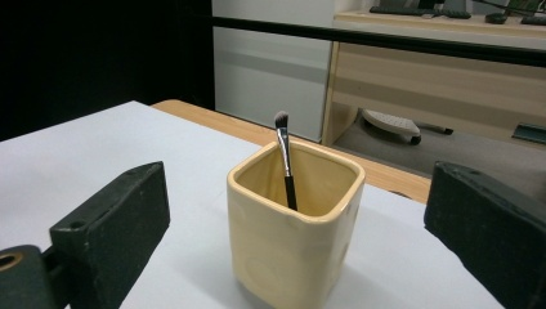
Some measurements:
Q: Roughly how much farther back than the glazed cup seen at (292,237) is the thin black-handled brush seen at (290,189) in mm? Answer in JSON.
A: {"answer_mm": 59}
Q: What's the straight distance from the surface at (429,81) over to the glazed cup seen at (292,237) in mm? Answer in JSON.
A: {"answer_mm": 1256}
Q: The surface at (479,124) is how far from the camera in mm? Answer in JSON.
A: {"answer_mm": 1144}
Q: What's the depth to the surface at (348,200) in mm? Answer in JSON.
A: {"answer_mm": 172}
